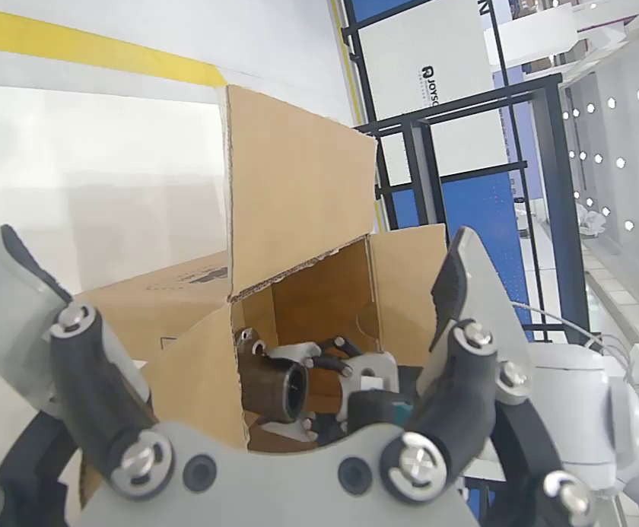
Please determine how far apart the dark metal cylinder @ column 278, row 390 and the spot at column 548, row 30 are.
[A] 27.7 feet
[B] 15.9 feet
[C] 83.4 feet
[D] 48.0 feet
[B]
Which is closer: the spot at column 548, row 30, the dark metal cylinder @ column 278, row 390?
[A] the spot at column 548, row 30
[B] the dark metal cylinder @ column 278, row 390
[B]
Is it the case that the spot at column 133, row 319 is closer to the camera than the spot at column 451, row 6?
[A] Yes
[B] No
[A]
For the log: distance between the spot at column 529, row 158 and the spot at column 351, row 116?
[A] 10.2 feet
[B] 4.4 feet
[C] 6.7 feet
[B]
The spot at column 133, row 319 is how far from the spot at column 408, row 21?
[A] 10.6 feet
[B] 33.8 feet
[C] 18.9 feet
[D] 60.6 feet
[A]
